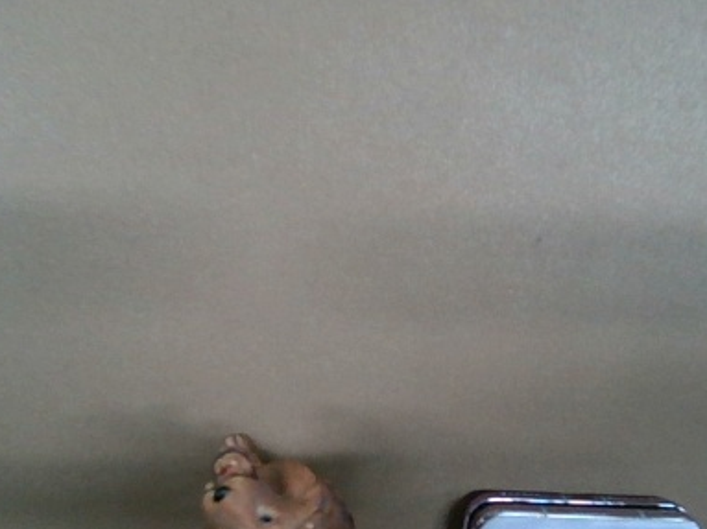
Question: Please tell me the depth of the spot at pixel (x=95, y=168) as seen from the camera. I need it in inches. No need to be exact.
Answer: 7 inches

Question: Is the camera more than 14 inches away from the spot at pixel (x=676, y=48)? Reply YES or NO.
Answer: NO

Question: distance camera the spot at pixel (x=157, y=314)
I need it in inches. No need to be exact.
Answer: 8 inches

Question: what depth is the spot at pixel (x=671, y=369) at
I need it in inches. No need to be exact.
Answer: 8 inches

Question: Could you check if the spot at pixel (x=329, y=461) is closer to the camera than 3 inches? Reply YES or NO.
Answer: NO

